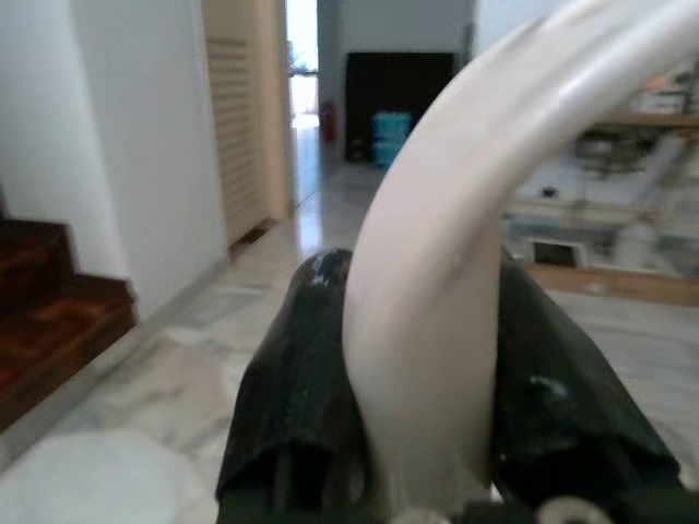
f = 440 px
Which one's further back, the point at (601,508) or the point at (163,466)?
point at (163,466)
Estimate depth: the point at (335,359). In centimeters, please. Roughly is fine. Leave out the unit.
6
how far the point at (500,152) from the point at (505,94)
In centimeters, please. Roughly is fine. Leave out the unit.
1
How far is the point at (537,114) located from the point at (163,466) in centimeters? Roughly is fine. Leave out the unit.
106
